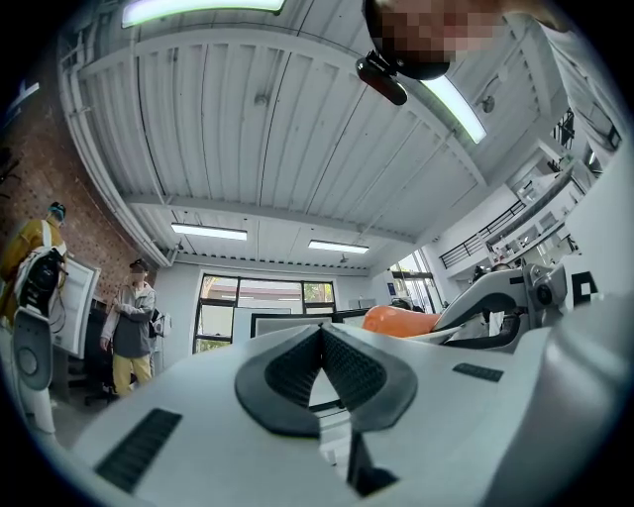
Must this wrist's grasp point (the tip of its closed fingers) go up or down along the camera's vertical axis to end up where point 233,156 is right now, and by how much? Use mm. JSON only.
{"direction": "up", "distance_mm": 1172}

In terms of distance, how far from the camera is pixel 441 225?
8.653 ft

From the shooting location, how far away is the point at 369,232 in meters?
2.721

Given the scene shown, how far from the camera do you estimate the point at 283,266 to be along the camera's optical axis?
3.856m

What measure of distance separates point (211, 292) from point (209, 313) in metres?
0.518

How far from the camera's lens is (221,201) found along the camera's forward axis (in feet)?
6.224

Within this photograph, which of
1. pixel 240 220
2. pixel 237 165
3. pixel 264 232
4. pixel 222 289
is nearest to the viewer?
pixel 237 165

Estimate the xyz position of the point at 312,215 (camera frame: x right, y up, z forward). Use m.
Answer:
(-0.101, 0.620, 2.404)

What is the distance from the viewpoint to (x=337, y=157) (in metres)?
1.625

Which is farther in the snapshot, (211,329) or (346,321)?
(211,329)

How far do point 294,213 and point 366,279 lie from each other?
3.494 metres

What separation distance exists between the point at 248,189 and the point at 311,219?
3.421 feet

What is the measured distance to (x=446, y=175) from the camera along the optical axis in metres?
1.805

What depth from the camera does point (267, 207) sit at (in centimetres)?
215.0

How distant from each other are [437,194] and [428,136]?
1185 millimetres

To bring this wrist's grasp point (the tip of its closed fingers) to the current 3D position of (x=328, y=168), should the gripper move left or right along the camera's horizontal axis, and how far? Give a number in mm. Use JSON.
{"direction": "right", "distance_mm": 115}

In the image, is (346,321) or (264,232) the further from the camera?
(264,232)

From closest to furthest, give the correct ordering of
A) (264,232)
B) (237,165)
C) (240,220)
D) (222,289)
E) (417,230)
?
(237,165), (240,220), (264,232), (417,230), (222,289)

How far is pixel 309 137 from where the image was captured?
1382mm

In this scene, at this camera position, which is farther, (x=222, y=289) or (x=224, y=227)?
(x=222, y=289)

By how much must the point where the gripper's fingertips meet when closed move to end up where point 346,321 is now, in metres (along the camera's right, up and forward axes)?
(0.130, -0.289, 0.596)

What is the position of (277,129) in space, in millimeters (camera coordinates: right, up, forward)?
(-422, 1286, 1262)

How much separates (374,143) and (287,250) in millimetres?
2620

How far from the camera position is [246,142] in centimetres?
131.1

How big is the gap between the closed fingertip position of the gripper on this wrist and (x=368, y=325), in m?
0.055

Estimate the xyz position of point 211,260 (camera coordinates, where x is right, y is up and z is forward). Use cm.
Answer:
(-261.9, -19.1, 320.7)

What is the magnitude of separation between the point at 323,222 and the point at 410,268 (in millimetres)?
5861
